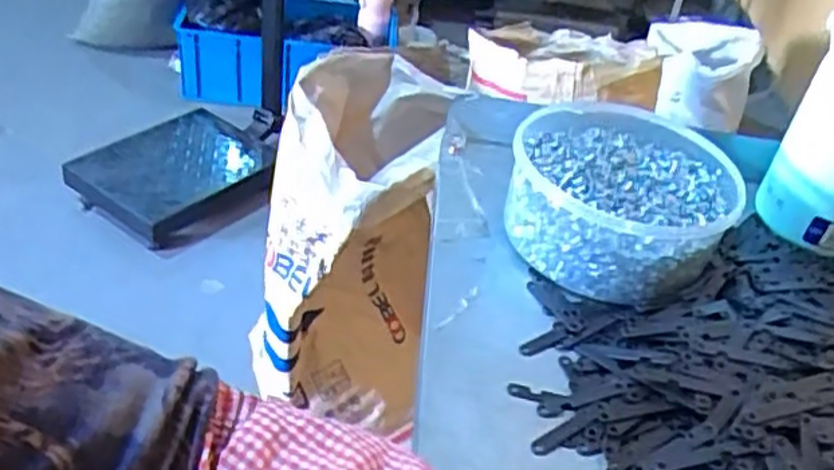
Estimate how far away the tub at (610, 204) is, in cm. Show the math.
Edge pixels: (505, 204), (746, 204)
Real size ≈ 16.6 cm
Size in pixels = 746 − 505 = 241 px
Focal length ≈ 820 px
Depth = focal length × real size / size in pixels = 820 × 16.6 / 241 = 56.5 cm
